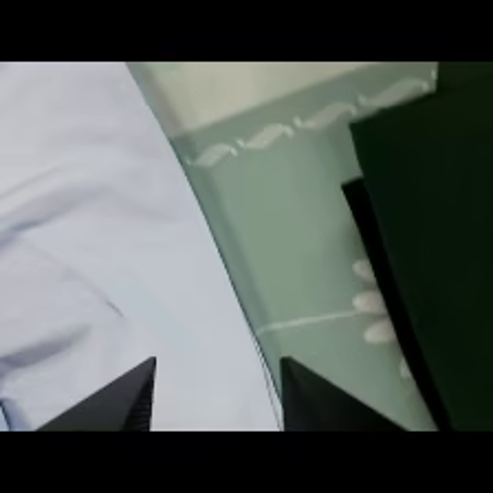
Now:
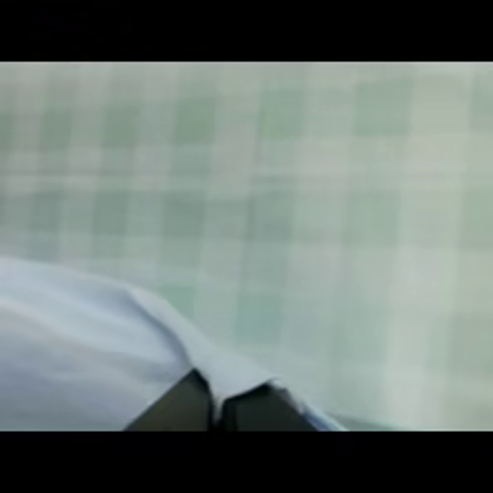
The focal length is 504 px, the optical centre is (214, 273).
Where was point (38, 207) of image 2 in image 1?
out of view
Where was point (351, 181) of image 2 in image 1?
out of view
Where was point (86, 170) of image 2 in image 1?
out of view
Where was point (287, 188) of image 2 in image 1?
out of view
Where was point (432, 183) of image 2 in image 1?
out of view
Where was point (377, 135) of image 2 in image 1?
out of view
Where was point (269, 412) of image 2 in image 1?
on the gripper
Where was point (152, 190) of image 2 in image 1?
out of view
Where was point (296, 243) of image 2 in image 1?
out of view
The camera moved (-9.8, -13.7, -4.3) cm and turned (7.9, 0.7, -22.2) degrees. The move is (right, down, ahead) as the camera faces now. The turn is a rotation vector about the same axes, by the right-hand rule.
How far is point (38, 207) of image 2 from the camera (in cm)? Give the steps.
In image 1: out of view, so can't triangulate
Depth ≈ 51.8 cm
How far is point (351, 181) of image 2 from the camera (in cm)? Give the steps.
In image 1: out of view, so can't triangulate
Depth ≈ 38.3 cm
